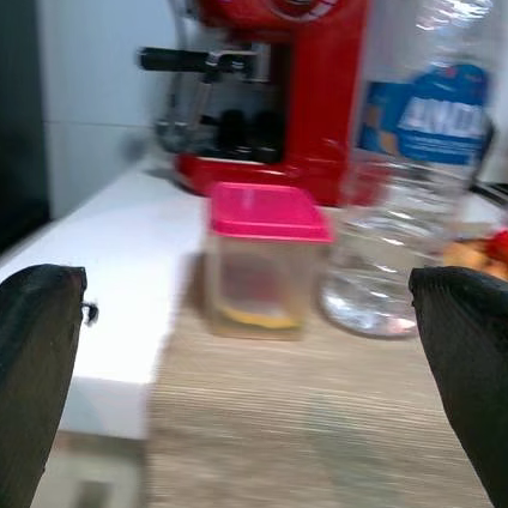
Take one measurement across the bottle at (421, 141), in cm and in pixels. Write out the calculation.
True size ≈ 5.7 cm
Opposite edges: (360, 129), (481, 154)
Size in pixels = √((481 - 360)² + (154 - 129)²) = 124 px
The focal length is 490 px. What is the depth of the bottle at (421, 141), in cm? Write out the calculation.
Depth = focal length × true size / size in pixels = 490 × 5.7 / 124 = 22.5 cm
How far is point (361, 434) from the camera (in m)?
0.207
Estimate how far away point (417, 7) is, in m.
0.224
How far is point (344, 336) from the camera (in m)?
0.262
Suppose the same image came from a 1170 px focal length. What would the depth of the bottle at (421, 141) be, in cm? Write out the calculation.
Depth = focal length × true size / size in pixels = 1170 × 5.7 / 124 = 53.8 cm
